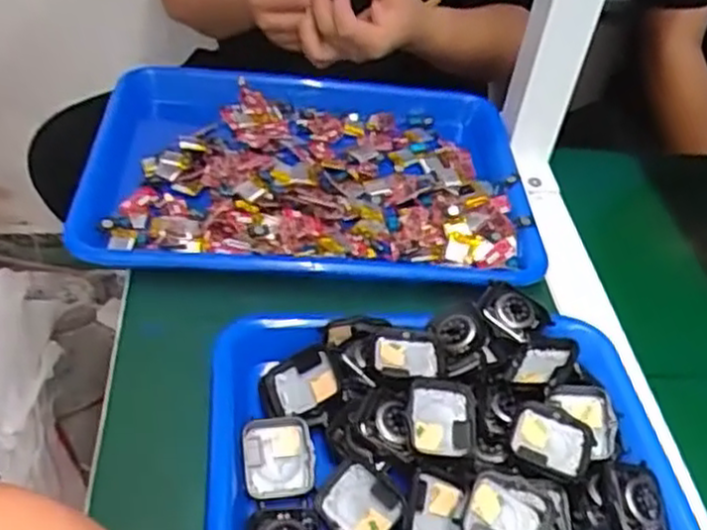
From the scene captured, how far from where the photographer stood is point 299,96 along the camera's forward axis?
700mm

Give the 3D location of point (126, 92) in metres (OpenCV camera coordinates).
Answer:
(-0.209, -0.159, 0.689)

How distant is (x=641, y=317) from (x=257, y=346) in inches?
40.30

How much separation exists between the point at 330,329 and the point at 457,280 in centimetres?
10.1

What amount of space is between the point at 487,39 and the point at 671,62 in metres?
0.34

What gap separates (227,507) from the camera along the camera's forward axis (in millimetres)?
388

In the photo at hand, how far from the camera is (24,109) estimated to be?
54.31 inches

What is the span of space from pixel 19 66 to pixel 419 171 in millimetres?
1019

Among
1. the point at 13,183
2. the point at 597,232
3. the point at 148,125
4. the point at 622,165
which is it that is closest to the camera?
the point at 148,125

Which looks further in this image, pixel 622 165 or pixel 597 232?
pixel 597 232

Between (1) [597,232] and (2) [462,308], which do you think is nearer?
(2) [462,308]

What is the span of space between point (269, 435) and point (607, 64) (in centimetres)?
85.9

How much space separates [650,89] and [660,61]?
0.146 feet

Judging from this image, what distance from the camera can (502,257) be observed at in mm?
540

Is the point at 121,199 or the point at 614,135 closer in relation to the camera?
the point at 121,199

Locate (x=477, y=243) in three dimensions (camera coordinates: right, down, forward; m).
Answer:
(0.090, -0.016, 0.543)

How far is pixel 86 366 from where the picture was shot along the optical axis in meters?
1.30

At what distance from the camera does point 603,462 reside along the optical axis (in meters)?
0.40

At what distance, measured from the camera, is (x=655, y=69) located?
1.04 metres

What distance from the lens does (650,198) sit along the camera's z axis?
1.13 m

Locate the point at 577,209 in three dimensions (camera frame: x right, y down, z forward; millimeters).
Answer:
(351, -87, 1174)

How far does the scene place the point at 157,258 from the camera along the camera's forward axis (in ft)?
1.60

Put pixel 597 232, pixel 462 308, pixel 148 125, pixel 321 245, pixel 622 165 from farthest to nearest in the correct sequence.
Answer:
pixel 597 232
pixel 622 165
pixel 148 125
pixel 321 245
pixel 462 308
